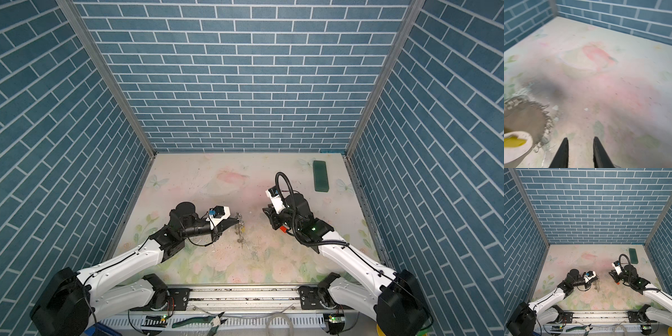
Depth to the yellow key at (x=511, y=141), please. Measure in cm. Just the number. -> 26.7
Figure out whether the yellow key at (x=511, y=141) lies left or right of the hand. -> left
